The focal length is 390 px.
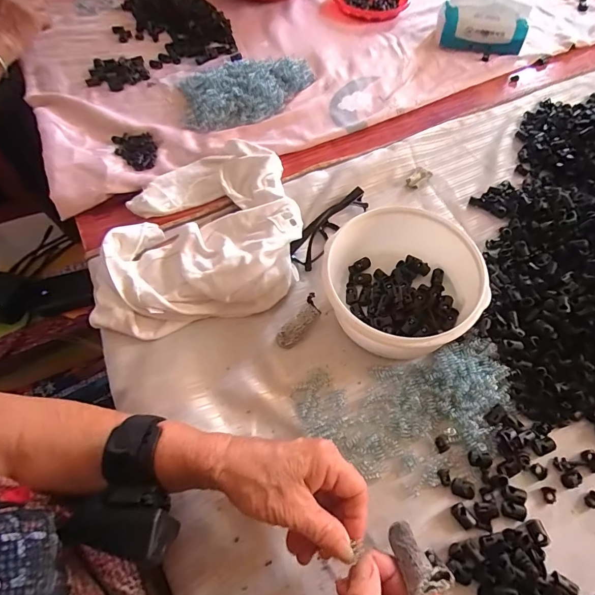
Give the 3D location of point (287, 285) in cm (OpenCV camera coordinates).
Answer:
(-0.8, -1.5, 43.7)

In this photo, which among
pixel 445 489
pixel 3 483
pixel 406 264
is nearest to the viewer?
pixel 3 483

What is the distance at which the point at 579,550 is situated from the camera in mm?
310

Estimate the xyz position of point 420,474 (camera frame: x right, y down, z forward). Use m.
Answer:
(0.115, 0.162, 0.349)

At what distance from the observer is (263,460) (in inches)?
11.31

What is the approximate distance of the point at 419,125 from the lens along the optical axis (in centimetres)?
59.3

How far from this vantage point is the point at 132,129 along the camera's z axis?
621 millimetres

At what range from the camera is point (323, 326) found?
42.7 cm

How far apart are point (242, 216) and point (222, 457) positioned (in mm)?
282

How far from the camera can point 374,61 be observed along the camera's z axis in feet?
2.290

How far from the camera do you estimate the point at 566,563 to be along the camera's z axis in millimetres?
305

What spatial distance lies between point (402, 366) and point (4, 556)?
1.048 ft

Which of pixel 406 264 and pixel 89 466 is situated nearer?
pixel 89 466

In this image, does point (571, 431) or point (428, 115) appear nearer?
point (571, 431)

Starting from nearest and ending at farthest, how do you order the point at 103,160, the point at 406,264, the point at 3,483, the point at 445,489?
1. the point at 3,483
2. the point at 445,489
3. the point at 406,264
4. the point at 103,160

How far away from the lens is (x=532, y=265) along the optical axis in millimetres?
418

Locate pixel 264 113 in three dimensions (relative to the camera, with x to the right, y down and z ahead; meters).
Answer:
(-0.051, -0.304, 0.633)

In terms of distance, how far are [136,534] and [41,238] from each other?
85.6cm

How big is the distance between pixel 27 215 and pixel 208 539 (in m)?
0.841

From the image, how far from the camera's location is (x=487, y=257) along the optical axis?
0.453 metres

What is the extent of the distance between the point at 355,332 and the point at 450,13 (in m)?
0.695

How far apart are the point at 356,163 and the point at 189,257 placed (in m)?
0.261

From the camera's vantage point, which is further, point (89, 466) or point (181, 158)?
point (181, 158)
